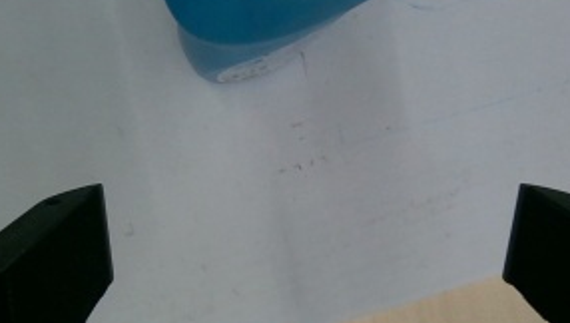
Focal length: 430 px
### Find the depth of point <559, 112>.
I'd estimate 31.3cm.

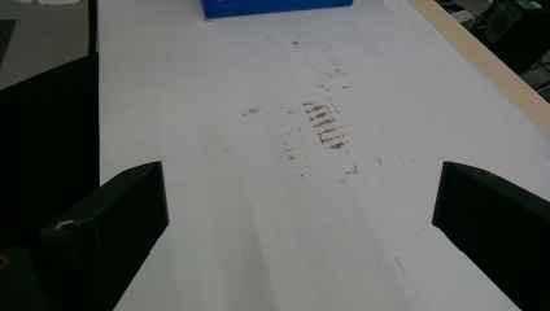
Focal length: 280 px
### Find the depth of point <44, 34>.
I'd estimate 137.4cm.

